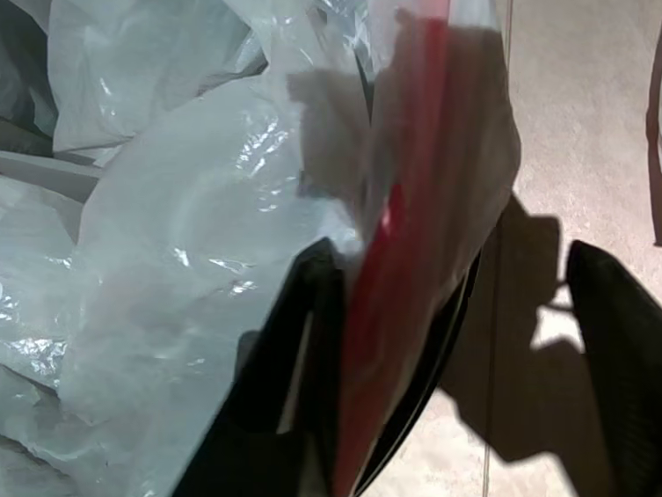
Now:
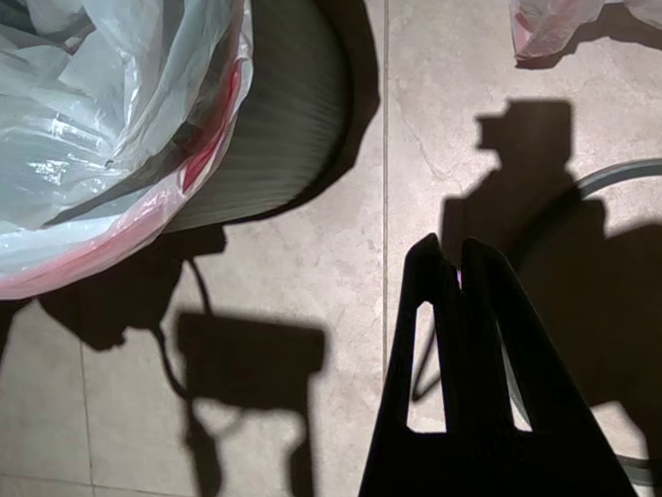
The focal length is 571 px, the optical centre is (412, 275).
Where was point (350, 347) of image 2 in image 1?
out of view
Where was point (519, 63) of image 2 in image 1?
[658, 241]
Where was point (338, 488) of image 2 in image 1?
out of view
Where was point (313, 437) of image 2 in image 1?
out of view
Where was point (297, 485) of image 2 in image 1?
out of view
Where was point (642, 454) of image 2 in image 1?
out of view
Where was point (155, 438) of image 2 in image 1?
out of view
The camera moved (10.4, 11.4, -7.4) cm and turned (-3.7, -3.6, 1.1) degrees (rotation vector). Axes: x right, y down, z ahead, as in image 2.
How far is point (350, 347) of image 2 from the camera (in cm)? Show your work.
In image 1: out of view, so can't triangulate
Estimated depth: about 50.0 cm
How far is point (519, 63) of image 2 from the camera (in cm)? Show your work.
In image 1: (658, 241)
Lens distortion: small
Without the rotation = (658, 241) rotated by (3.7, 3.6, -1.1) degrees = (702, 197)
Disparity in x = 702 - 519 = 183 px
Pixels from centre = 702 - 412 = 290 px
Depth = (focal length * move right - pixels from centre * move ahead) / disparity = (571 * 10.4 - 290 * (-7.4)) / 183 = (5938.4 - (-2146)) / 183 = 8084.4 / 183 = 44.2 cm
